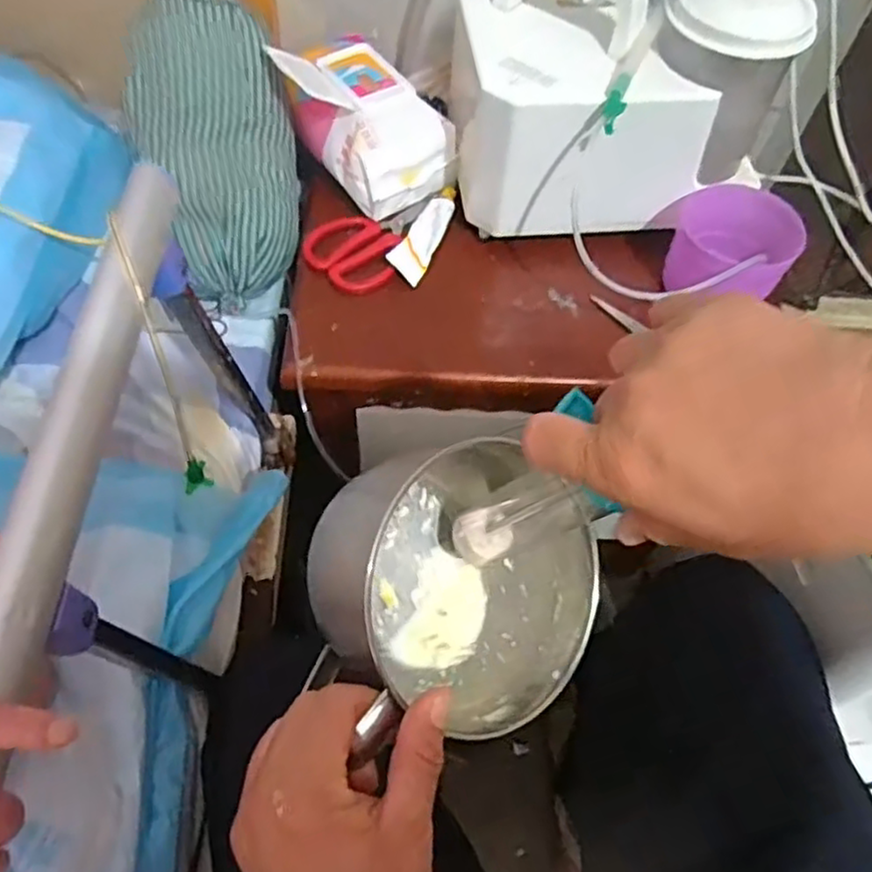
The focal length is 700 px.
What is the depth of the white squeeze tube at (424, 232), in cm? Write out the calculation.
Edges: (455, 191), (394, 269)
True size: about 9.6 cm
Size in the image = sqrt((455 - 394)^2 + (269 - 191)^2) = 99 px
Distance from the camera = focal length * true size / size in the image = 700 * 9.6 / 99 = 67.9 cm
